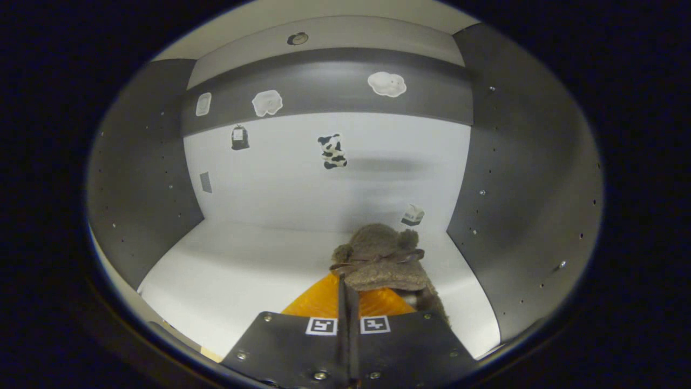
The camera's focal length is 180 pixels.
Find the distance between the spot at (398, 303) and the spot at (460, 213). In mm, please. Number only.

213

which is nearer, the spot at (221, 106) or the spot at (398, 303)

spot at (398, 303)

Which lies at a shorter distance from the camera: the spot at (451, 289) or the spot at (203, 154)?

spot at (451, 289)

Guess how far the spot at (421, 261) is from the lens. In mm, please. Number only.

217

